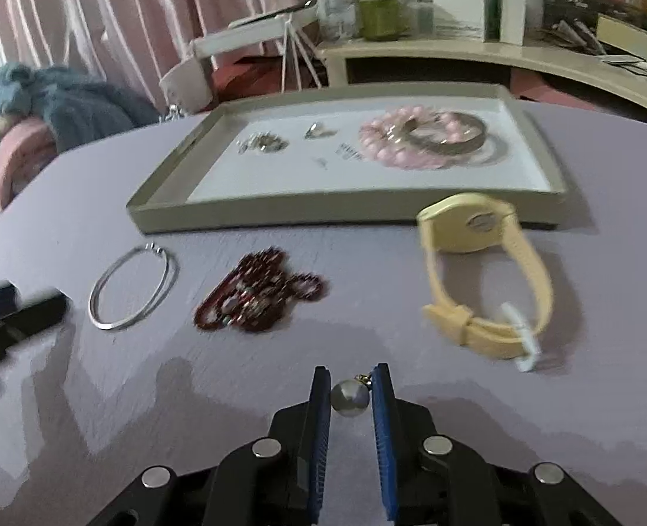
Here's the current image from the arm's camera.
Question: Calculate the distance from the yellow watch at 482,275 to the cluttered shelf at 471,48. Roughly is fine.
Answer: The yellow watch at 482,275 and the cluttered shelf at 471,48 sit about 607 mm from each other.

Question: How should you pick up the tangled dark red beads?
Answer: Lift the strand gently from one side without yanking, so the beads don't snag or snap apart.

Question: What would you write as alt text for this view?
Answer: A robot gripper holds a small bead above a table of jewellery, with a shallow tray behind.

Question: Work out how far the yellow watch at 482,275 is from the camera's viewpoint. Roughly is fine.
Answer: The range from the camera to the yellow watch at 482,275 is 174 mm.

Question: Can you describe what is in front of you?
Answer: A pale lavender table holds several pieces of jewellery, with more pieces in a shallow tray towards the back. My gripper's fingers are at the bottom of the view, around a small round bead. Behind the table are a pink curtain, some fabric and a shelf with assorted items on it.

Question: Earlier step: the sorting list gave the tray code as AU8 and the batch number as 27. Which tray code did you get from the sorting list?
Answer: The tray code on the sorting list was AU8.

